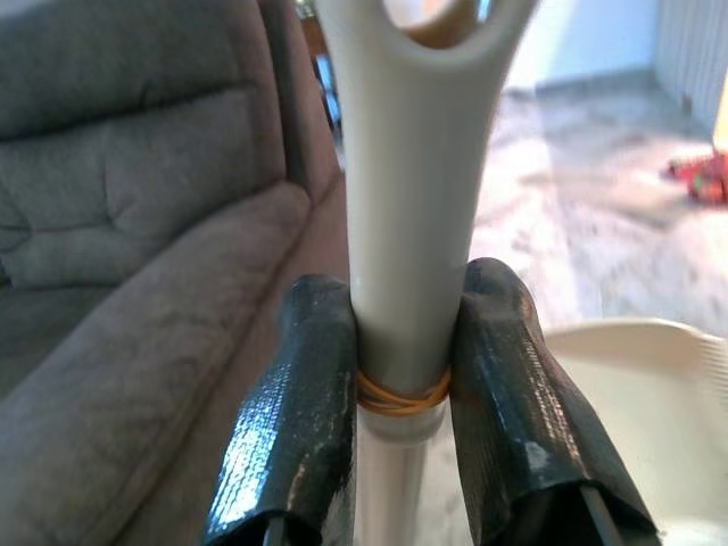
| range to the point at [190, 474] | 48 cm |
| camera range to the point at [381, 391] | 9 cm |
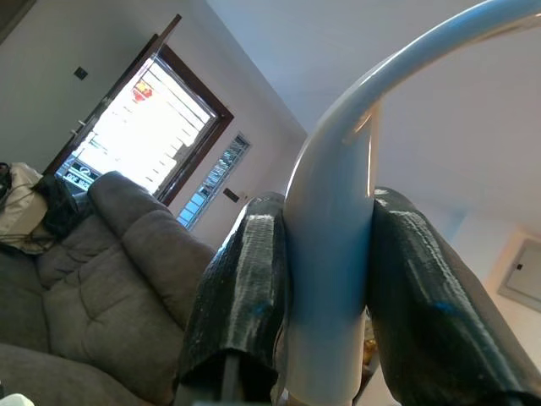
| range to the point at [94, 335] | 91 cm |
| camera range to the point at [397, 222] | 7 cm |
